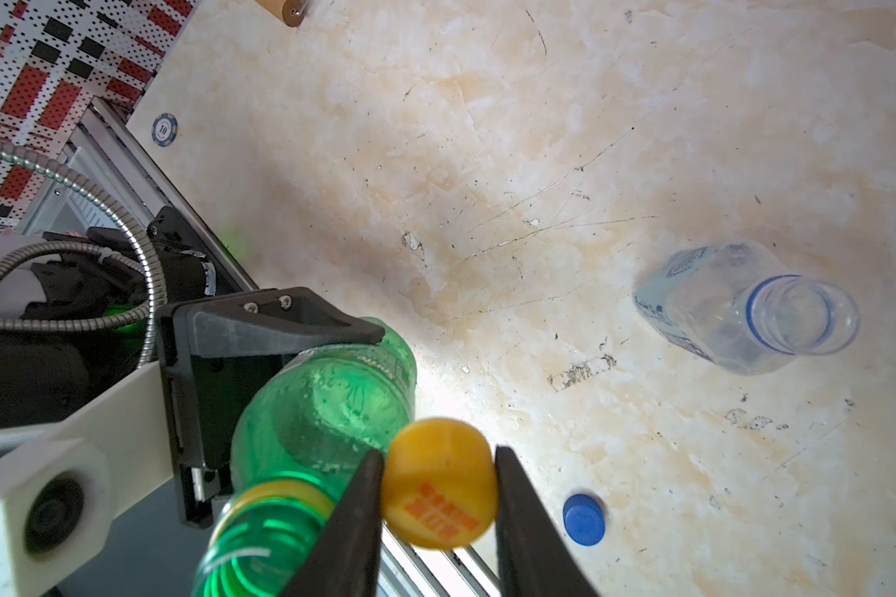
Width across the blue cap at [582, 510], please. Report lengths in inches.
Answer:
Somewhere near 1.2in.
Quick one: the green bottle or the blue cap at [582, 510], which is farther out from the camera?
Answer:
The blue cap is farther.
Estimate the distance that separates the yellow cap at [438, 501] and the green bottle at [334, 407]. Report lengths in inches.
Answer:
roughly 2.1in
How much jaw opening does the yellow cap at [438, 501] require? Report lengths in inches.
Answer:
I'd say 1.0in.
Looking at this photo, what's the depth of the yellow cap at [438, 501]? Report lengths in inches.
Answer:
About 3.2in.
